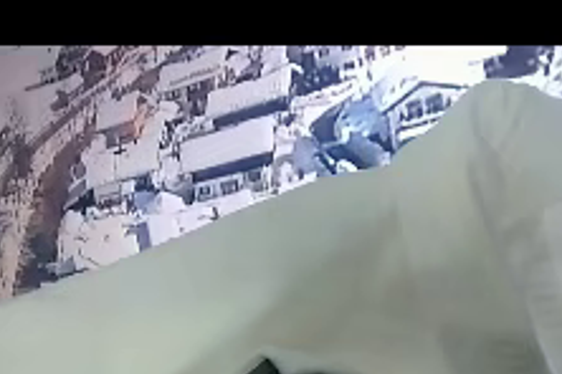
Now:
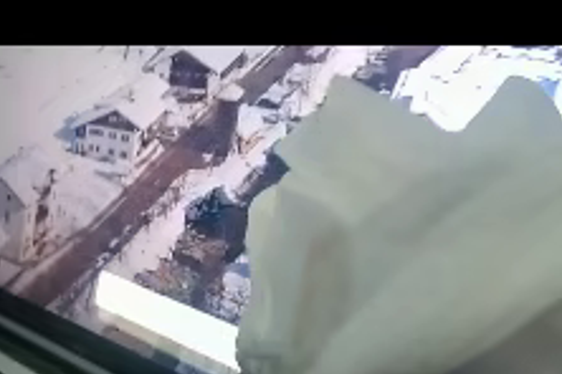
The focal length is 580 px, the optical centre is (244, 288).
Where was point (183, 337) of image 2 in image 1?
out of view
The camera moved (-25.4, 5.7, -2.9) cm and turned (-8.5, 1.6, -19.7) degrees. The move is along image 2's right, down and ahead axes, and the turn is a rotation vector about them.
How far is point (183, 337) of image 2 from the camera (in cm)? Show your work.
Same point in image 1: out of view, so can't triangulate
Depth: about 50.0 cm
